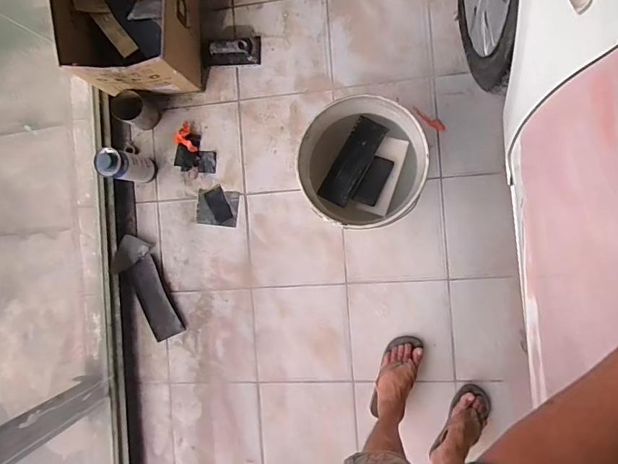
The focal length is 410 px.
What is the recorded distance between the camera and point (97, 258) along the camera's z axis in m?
1.419

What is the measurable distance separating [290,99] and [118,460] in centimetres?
136.9

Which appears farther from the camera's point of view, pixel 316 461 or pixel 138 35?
pixel 316 461

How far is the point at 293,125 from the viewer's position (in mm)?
1303

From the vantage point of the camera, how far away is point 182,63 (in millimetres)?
1158

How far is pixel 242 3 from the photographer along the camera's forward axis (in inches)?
51.95

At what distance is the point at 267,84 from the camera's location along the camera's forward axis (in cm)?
131.3

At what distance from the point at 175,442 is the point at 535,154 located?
4.568ft

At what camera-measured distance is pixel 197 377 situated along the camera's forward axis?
1421mm

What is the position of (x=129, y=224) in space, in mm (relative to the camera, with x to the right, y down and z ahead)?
(-615, -27, 1394)

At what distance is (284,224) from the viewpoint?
1.325 metres

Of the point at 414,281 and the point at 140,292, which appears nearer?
the point at 414,281

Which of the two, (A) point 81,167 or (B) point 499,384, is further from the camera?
(A) point 81,167

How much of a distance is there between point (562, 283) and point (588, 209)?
171 millimetres

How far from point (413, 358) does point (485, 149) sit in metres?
0.656

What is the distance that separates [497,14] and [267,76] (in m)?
0.694

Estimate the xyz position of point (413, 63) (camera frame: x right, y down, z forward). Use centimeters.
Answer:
(32.0, -51.8, 124.4)

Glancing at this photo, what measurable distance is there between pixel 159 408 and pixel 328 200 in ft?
3.298

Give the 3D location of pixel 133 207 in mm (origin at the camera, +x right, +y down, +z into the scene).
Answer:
(-602, -84, 1393)

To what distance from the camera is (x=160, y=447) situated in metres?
1.465

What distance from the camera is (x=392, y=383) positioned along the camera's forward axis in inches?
47.63
